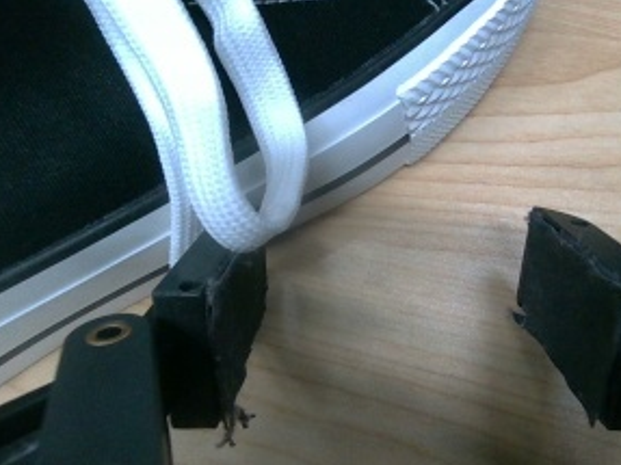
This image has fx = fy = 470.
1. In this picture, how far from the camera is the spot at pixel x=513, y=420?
About 12 centimetres.
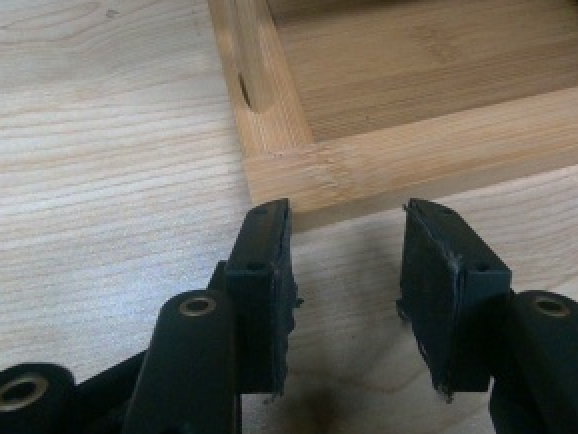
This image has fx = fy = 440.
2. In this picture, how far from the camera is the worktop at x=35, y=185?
About 13 centimetres.
